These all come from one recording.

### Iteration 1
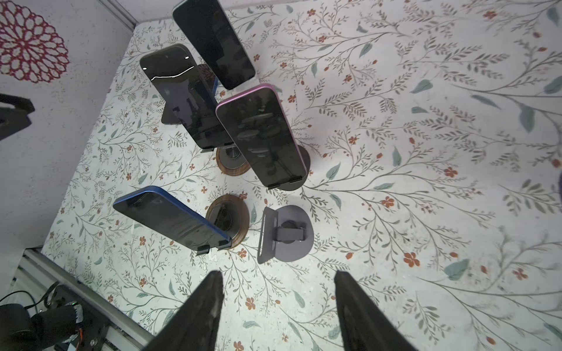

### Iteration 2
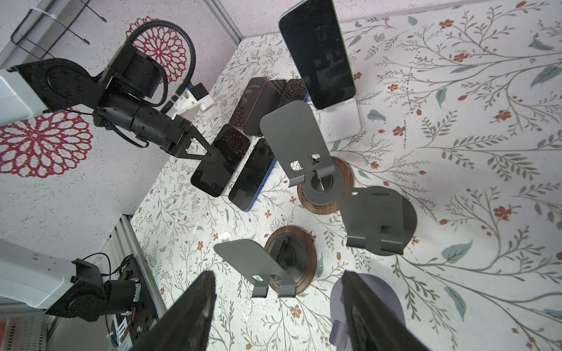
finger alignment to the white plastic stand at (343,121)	right: 116 millimeters, up: 4 millimeters
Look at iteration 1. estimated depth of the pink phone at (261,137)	239 millimeters
